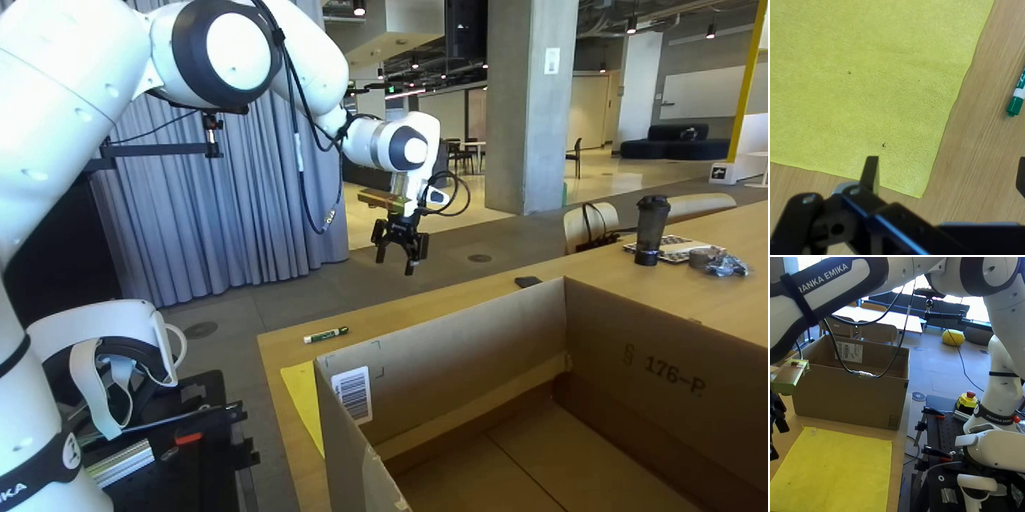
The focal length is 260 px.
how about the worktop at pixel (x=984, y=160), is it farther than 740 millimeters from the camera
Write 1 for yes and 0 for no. 0
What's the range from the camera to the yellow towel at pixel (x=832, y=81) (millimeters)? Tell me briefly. Around 352 millimeters.
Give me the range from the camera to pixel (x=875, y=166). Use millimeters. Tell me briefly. 137 millimeters, roughly.
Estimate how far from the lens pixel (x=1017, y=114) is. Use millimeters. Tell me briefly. Roughly 369 millimeters from the viewpoint.
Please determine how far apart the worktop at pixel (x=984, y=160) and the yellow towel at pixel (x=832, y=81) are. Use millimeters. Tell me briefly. The distance is about 244 millimeters.
